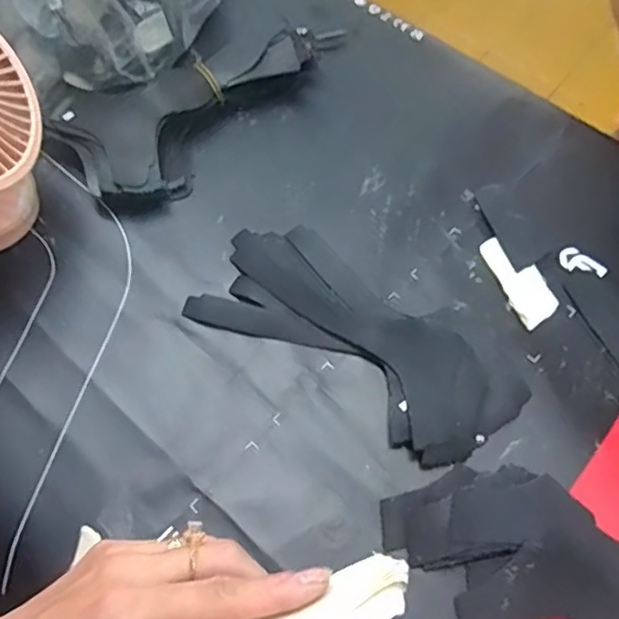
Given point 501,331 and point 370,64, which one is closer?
point 501,331

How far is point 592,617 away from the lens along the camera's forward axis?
33.1 centimetres

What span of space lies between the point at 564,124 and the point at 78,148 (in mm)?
376

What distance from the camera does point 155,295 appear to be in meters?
0.417

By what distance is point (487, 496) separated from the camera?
35.8 centimetres

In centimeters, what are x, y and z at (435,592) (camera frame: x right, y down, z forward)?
(7.0, 15.6, 34.5)

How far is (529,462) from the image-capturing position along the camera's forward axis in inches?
14.92

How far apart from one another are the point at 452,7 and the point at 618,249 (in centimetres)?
133.0

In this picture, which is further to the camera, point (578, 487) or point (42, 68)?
point (42, 68)

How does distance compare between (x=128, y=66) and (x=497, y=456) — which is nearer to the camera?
(x=497, y=456)

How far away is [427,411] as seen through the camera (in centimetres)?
37.8

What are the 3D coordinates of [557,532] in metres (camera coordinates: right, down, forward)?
(0.138, 0.124, 0.350)

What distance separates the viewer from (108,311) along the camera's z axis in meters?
0.412

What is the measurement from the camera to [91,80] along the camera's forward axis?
47.7cm

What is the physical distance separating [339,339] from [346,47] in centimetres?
27.6

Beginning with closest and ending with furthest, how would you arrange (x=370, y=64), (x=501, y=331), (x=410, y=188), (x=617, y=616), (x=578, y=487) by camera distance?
1. (x=617, y=616)
2. (x=578, y=487)
3. (x=501, y=331)
4. (x=410, y=188)
5. (x=370, y=64)

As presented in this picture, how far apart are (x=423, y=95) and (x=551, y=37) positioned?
1.278 m

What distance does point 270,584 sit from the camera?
0.780ft

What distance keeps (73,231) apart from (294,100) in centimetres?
20.3

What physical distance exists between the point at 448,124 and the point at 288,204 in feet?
0.481

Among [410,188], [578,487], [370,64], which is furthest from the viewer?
[370,64]

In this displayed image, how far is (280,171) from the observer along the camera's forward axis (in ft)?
1.554

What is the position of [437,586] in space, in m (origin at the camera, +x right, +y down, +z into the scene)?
(0.071, 0.154, 0.346)
